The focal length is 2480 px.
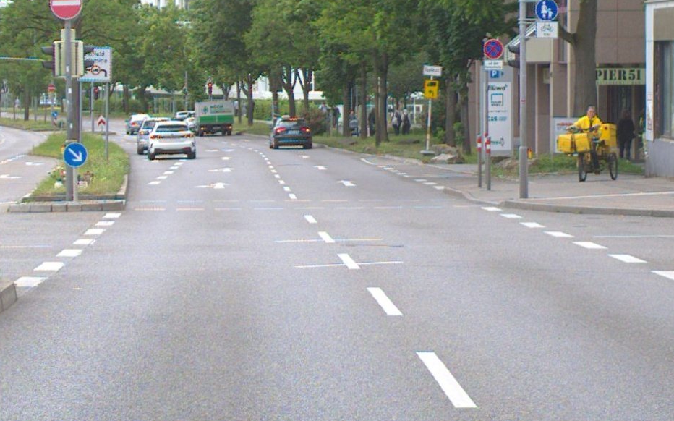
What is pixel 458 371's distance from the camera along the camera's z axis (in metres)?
15.1

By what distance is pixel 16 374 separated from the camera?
47.5 ft

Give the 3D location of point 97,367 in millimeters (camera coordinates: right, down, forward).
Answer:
(-1434, 933, 14825)

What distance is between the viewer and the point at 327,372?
14.8 m

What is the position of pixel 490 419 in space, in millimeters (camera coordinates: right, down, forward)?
(785, 1061, 12684)

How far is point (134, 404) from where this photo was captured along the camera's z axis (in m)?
13.1

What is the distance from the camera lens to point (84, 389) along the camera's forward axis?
1383 centimetres

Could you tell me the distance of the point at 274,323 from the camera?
1837 cm

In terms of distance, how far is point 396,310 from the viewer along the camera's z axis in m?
19.6

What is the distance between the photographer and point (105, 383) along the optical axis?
46.6 ft

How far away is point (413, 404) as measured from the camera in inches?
527

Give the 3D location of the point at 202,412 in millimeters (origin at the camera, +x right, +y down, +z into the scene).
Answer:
(-702, 1045, 12893)
